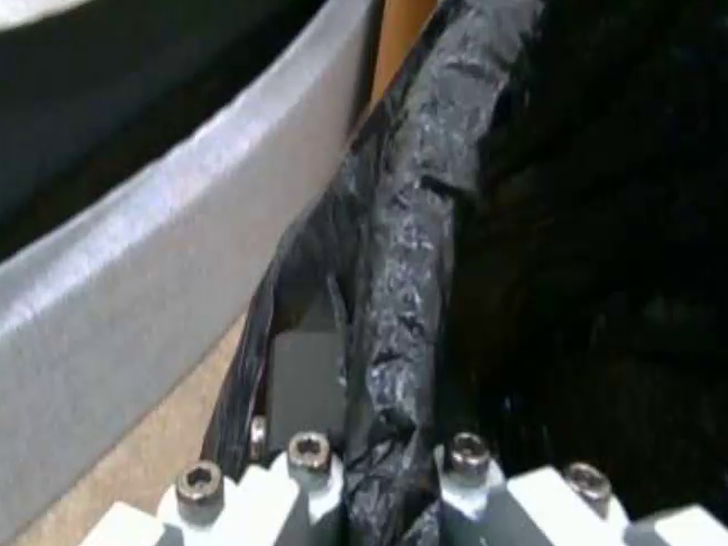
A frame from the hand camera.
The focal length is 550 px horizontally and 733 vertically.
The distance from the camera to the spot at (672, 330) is 23.2 centimeters.
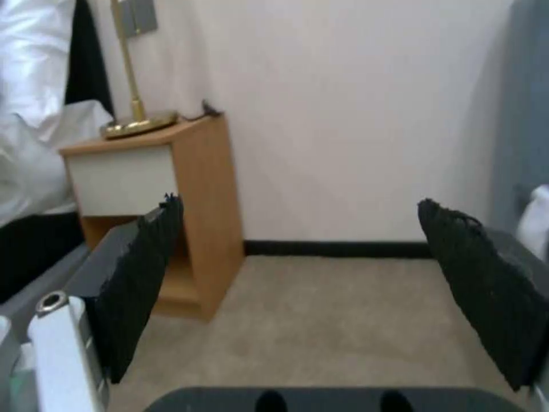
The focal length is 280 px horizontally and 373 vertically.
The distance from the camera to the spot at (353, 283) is 90.1 centimeters.
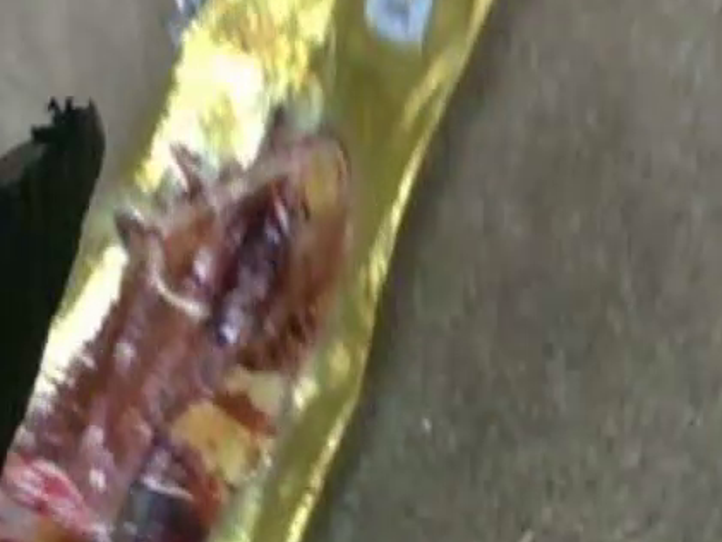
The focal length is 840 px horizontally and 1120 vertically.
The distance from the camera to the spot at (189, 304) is 18.2 centimeters.
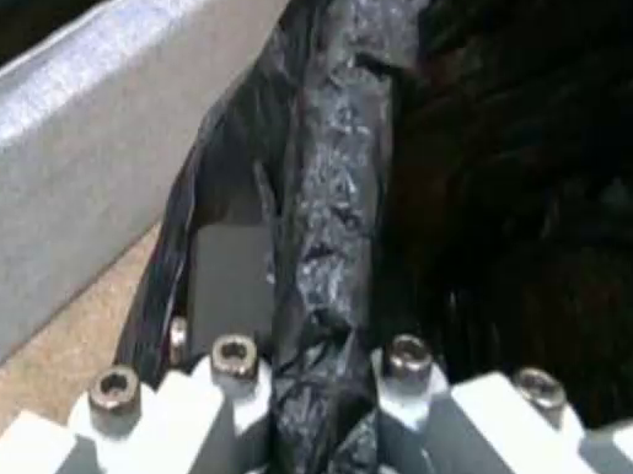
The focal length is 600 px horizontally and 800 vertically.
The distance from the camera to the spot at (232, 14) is 54.9 centimeters.
